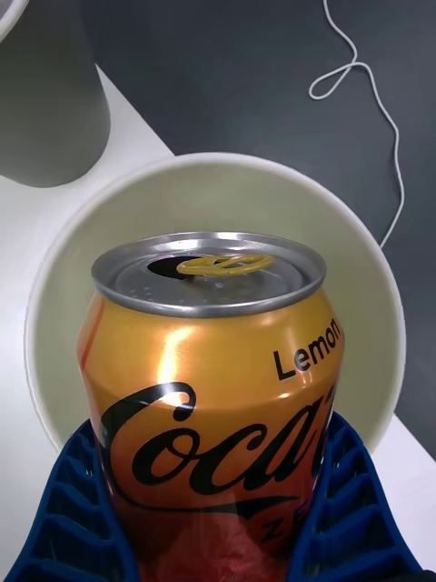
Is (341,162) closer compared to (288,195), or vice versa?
(288,195)

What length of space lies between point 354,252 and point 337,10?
39.80 inches

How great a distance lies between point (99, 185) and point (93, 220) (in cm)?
25.6

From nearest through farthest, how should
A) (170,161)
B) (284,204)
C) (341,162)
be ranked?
1. (170,161)
2. (284,204)
3. (341,162)

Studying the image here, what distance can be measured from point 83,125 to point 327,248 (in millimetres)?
275

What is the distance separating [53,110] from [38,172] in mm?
104

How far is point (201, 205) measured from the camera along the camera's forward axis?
0.24 metres

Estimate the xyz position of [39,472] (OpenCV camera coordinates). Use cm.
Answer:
(-19.9, 20.4, 40.3)

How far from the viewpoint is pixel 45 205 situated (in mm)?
428

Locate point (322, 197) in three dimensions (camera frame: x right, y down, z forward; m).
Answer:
(0.059, -0.052, 0.194)

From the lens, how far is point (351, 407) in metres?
0.21

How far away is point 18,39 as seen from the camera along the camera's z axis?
0.22 metres

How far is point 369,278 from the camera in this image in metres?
0.20

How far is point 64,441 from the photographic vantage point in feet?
0.63

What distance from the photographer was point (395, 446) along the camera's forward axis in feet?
1.38

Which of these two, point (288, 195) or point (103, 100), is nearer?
point (288, 195)

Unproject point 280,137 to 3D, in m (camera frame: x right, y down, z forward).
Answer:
(0.149, -0.353, 0.804)

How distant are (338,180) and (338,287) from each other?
67.3 centimetres

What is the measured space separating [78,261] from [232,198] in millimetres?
104

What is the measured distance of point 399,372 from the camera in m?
0.19

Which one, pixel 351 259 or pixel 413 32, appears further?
pixel 413 32

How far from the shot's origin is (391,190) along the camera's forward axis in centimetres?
84.6

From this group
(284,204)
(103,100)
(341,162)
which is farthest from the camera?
(341,162)
